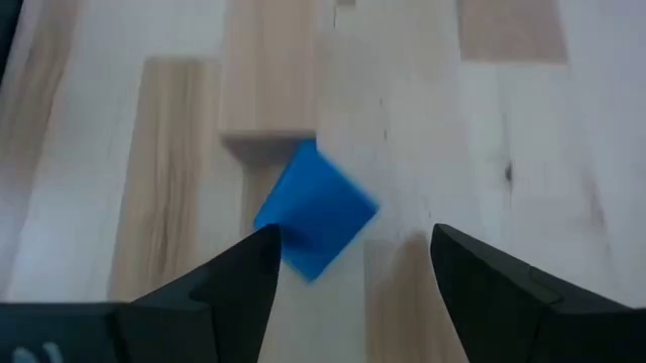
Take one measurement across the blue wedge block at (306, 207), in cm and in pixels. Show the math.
Actual size: about 2.9 cm
Edges: (277, 180), (347, 244)
Apparent size = sqrt((347 - 277)^2 + (244 - 180)^2) = 95 px
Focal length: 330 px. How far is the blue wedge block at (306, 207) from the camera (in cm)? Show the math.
Depth = focal length * actual size / apparent size = 330 * 2.9 / 95 = 10.1 cm
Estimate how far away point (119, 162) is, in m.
0.126
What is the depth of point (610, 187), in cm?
12.6
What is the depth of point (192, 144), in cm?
12.9
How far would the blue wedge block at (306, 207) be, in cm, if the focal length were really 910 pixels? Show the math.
Depth = focal length * actual size / apparent size = 910 * 2.9 / 95 = 27.8 cm
